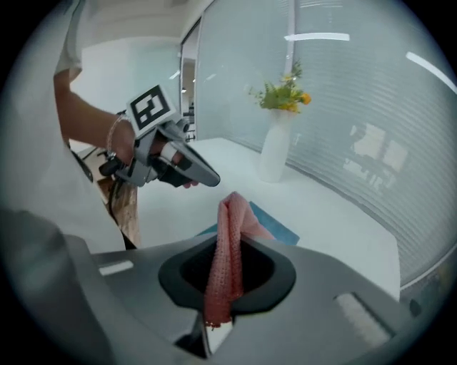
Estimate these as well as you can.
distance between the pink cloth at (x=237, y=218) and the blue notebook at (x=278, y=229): 18 cm
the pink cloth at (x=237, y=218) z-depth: 10 cm
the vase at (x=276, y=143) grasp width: 8 cm
